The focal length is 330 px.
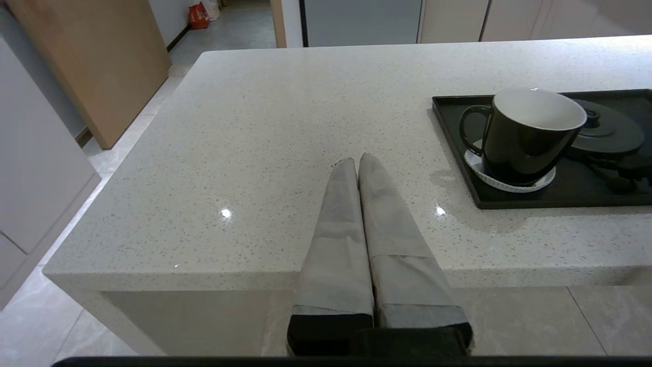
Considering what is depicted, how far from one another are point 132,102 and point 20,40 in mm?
753

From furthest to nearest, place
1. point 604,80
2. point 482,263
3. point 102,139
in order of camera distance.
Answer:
1. point 102,139
2. point 604,80
3. point 482,263

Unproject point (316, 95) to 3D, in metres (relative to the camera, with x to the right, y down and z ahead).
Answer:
(-0.020, -0.170, 0.608)

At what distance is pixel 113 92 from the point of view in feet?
6.858

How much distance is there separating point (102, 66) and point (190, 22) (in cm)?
203.7

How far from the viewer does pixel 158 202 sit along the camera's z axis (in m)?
0.417

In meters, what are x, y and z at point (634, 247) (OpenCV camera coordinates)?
(0.321, 0.062, 0.343)

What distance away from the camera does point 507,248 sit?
1.143ft

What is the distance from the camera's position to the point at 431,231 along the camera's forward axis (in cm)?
36.9

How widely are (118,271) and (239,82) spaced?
0.434m

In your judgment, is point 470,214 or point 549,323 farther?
point 549,323

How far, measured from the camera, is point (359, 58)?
0.728 m

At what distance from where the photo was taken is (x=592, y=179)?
1.359 ft

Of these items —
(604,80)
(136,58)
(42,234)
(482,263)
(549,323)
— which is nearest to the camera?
(482,263)

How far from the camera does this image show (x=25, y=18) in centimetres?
149.8

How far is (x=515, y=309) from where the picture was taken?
1166 millimetres

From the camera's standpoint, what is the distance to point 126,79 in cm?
223.3

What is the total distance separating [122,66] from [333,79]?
214.1cm

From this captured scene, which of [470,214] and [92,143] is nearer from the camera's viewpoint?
[470,214]

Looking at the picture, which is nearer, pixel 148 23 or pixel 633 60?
pixel 633 60

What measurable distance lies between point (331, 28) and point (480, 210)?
1.662 meters

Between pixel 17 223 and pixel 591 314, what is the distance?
7.309 feet

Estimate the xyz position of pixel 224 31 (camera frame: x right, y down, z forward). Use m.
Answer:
(-1.139, -1.737, 3.662)
